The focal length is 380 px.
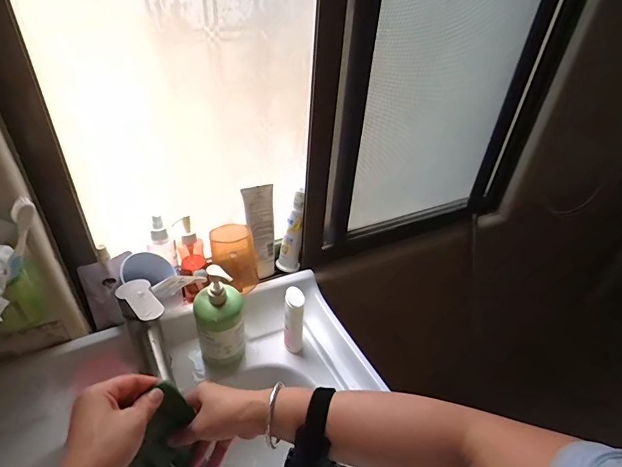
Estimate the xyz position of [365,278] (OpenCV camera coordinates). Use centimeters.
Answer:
(13.2, 11.0, 95.1)

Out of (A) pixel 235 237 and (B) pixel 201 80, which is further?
(A) pixel 235 237

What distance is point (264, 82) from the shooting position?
0.578 m

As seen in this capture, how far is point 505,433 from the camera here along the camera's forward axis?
322mm

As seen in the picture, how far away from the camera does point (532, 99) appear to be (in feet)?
2.837

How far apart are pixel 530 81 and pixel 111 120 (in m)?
0.799

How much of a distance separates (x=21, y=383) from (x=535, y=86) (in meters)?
1.080

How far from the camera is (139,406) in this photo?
1.153 ft

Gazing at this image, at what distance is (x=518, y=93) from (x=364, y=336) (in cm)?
65.0

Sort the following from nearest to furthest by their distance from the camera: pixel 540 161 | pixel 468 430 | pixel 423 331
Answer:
pixel 468 430, pixel 423 331, pixel 540 161

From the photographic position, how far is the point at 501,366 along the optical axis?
0.901 metres

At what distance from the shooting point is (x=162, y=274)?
601 mm

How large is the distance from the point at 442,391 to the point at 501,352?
0.164 metres

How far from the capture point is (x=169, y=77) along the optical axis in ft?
1.730

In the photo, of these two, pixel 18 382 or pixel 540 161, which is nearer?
pixel 18 382

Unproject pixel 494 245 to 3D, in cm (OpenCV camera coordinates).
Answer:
(52.4, 3.4, 112.2)

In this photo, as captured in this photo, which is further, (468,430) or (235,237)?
(235,237)

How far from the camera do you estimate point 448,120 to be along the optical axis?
1.108m

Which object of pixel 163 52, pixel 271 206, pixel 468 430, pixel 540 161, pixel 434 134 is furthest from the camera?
pixel 434 134

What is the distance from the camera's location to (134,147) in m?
0.564

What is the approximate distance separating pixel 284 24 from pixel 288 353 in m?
0.517

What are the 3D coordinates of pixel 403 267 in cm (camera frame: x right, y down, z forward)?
(21.6, 8.0, 91.0)

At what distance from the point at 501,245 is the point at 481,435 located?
3.031ft
